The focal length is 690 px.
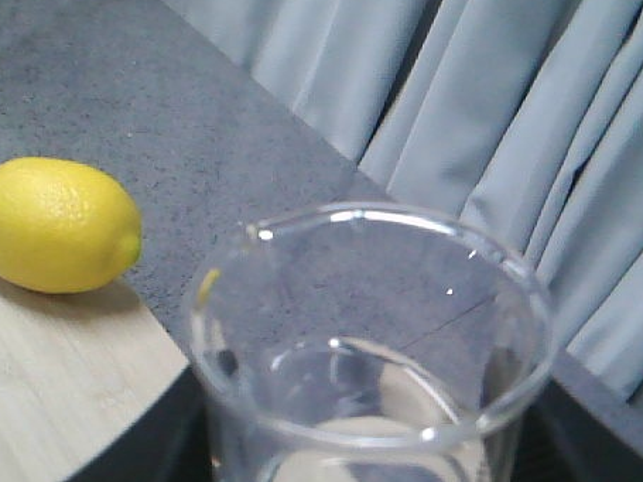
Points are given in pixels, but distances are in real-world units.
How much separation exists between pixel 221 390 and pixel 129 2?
806mm

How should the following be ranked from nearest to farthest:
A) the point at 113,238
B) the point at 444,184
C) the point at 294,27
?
the point at 113,238, the point at 444,184, the point at 294,27

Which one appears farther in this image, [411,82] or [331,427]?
[411,82]

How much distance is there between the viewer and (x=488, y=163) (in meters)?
0.618

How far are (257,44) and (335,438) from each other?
29.77 inches

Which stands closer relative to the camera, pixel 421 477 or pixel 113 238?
pixel 421 477

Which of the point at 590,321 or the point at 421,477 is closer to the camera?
the point at 421,477

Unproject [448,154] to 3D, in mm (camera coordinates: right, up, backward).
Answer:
(116, 78, -621)

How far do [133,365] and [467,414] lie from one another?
0.257 meters

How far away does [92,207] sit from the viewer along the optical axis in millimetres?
331

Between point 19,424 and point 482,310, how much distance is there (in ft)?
0.829

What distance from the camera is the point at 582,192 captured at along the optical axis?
53.0 cm

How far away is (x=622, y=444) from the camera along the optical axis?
8.3cm

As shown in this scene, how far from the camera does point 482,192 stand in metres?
0.612

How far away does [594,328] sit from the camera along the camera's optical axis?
563 mm

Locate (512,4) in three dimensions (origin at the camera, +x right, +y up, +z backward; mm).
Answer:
(156, 193, -553)

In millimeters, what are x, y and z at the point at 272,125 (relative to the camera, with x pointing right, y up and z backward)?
(-49, 116, -693)

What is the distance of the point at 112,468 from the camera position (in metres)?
0.081

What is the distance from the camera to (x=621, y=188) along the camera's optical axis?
1.704 ft

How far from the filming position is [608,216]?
0.533 meters

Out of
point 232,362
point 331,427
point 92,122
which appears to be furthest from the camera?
point 92,122

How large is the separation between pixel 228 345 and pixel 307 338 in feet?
0.063

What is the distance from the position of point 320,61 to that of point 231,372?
634mm
